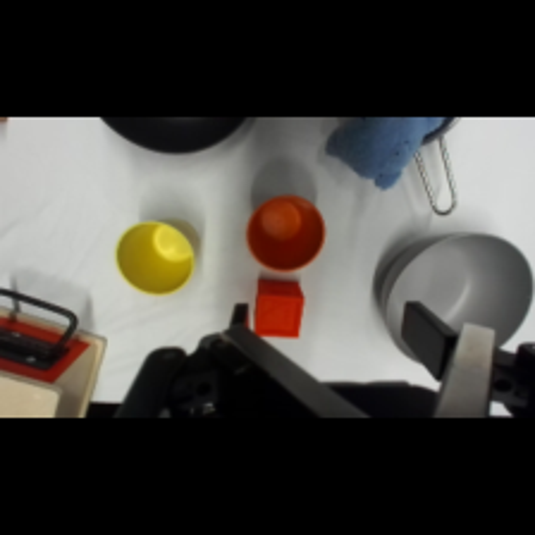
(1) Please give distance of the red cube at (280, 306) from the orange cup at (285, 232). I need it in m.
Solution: 0.094 m
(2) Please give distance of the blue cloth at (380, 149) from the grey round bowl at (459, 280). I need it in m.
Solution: 0.248 m
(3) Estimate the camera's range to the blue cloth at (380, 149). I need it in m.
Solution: 0.256 m
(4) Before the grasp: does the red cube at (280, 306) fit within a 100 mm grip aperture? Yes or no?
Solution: yes
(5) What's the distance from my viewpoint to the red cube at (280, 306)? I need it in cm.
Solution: 35.2 cm
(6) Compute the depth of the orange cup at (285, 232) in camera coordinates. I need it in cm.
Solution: 36.8 cm
